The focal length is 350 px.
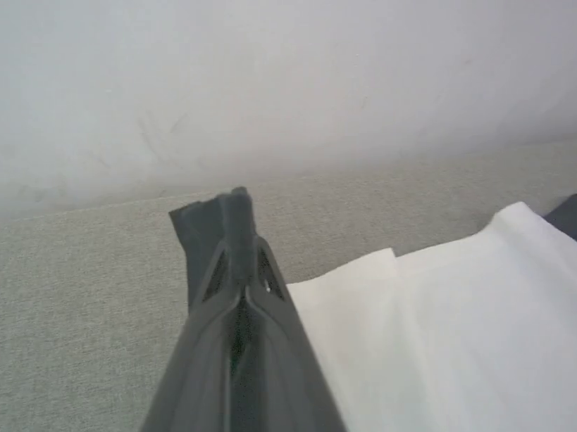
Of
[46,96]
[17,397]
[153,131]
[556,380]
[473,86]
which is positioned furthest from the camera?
[473,86]

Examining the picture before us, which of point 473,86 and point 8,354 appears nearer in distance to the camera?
point 8,354

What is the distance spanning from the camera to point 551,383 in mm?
233

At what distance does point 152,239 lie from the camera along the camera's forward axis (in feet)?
0.93

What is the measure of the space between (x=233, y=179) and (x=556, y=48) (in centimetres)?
43.0

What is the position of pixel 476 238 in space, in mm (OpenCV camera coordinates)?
(159, 19, 311)

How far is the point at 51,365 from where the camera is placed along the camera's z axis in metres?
0.21

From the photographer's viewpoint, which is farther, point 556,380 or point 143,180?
point 143,180

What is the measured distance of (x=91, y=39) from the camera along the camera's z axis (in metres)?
0.27

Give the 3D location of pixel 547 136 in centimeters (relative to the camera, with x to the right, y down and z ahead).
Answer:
(41.2, -12.7, 57.6)

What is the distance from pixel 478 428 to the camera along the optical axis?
0.687ft

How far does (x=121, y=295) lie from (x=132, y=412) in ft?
0.26

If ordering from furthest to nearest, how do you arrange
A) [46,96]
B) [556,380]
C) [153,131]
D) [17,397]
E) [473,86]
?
[473,86] → [153,131] → [46,96] → [556,380] → [17,397]

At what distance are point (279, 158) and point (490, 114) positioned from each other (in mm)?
301

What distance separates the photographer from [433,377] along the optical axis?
227mm

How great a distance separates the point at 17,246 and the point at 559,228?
0.47 metres

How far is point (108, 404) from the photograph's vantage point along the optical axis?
199 millimetres

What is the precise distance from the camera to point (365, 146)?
477 millimetres

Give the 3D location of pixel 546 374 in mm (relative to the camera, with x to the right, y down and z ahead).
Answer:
(164, 101, 236)

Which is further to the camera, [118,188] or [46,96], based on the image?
[118,188]

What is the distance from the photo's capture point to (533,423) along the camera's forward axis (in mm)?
216

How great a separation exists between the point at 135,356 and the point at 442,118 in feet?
1.49

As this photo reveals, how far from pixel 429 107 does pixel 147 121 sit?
1.129ft
